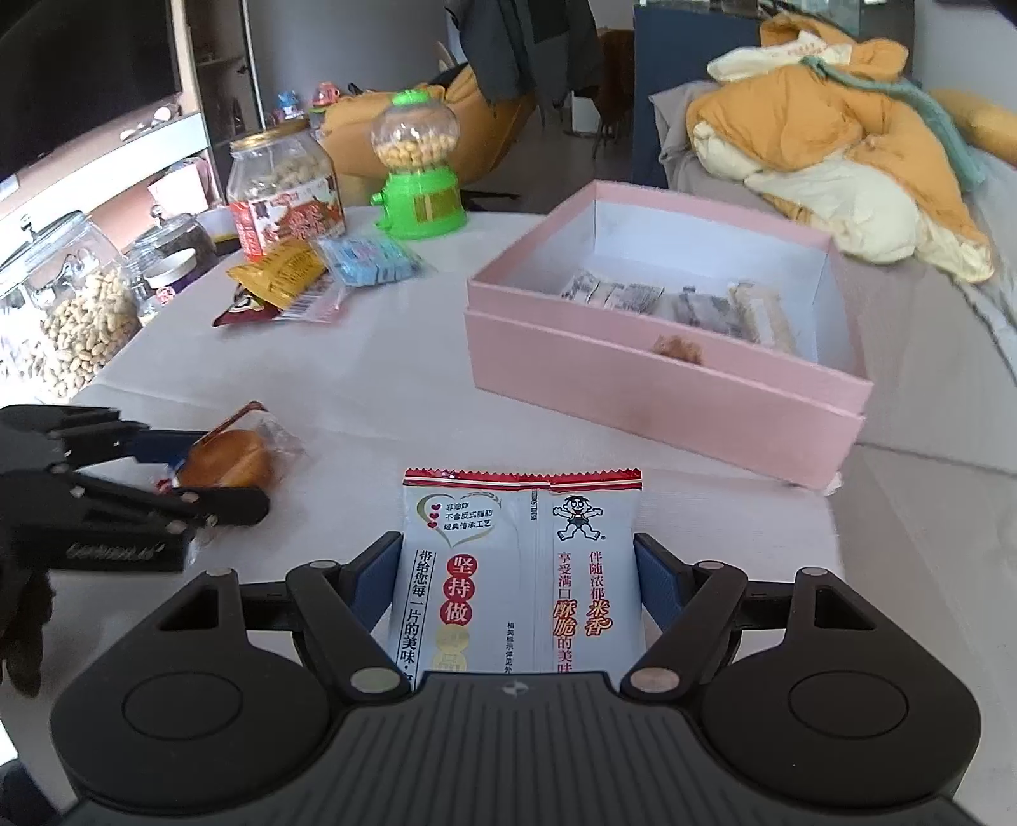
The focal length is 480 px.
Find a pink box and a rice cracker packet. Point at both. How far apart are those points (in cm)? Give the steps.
Pink box: at (661, 382), depth: about 20.7 cm
Rice cracker packet: at (518, 572), depth: about 12.3 cm
Difference in the image plane: about 8.8 cm
Depth difference = 20.7 - 12.3 = 8.4 cm
Distance = sqrt(difference in the image plane^2 + depth difference^2) = sqrt(8.8^2 + 8.4^2) = 12.2 cm
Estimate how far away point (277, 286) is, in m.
0.329
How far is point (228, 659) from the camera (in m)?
0.053
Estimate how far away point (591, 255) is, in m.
0.370
